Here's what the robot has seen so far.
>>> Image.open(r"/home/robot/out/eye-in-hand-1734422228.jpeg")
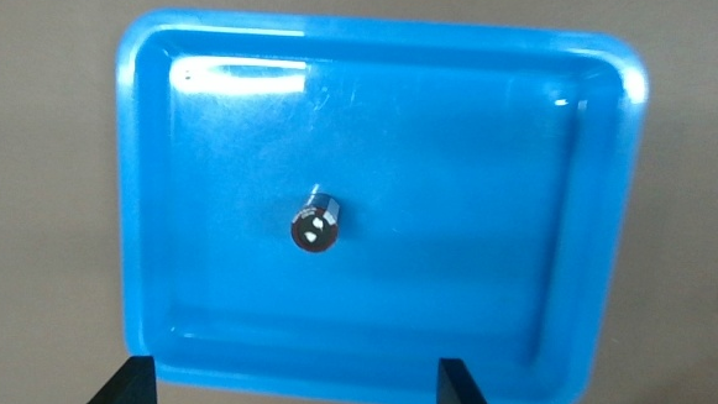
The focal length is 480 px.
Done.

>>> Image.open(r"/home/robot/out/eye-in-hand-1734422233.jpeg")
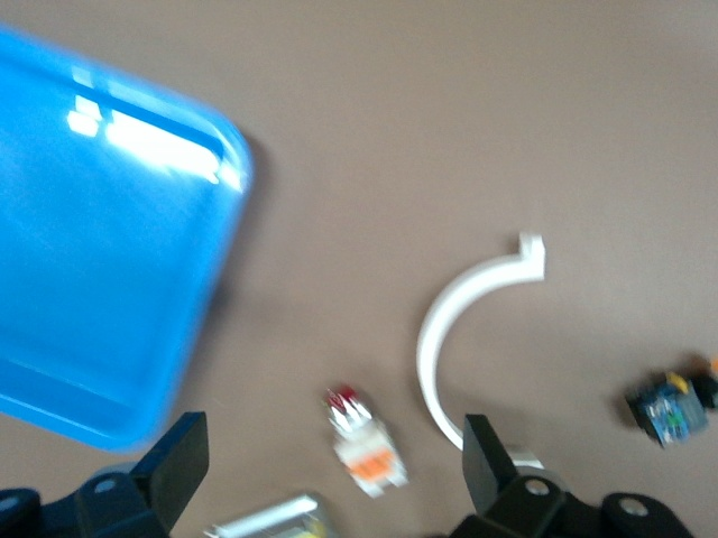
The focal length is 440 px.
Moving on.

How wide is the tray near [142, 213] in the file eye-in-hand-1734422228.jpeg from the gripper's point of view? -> 33.3 cm
